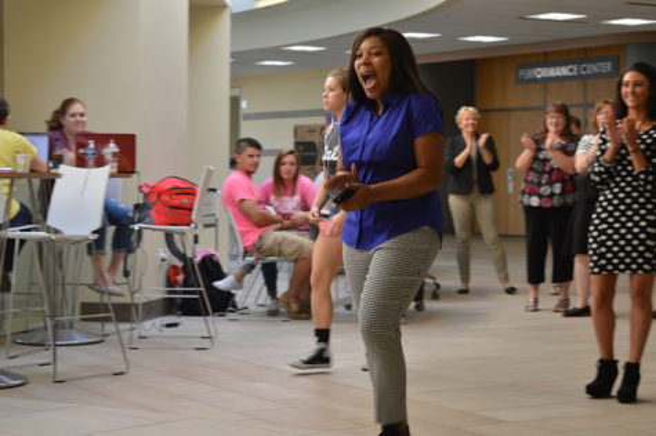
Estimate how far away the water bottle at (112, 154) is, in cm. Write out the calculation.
Endpoints: (114, 139), (111, 173)
Actual span: about 23.1 cm
Apparent span = sqrt((114 - 111)^2 + (173 - 139)^2) = 34 px
Focal length: about 1070 px
Depth = focal length * actual span / apparent span = 1070 * 23.1 / 34 = 727.0 cm
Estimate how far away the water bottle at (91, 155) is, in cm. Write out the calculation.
Endpoints: (91, 139), (91, 168)
Actual span: about 19.2 cm
Apparent span = 168 - 139 = 29 px
Depth = focal length * actual span / apparent span = 1070 * 19.2 / 29 = 708.4 cm
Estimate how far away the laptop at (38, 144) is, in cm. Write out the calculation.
Endpoints: (24, 133), (47, 161)
Actual span: about 24.6 cm
Apparent span = sqrt((47 - 24)^2 + (161 - 133)^2) = 36 px
Depth = focal length * actual span / apparent span = 1070 * 24.6 / 36 = 731.2 cm
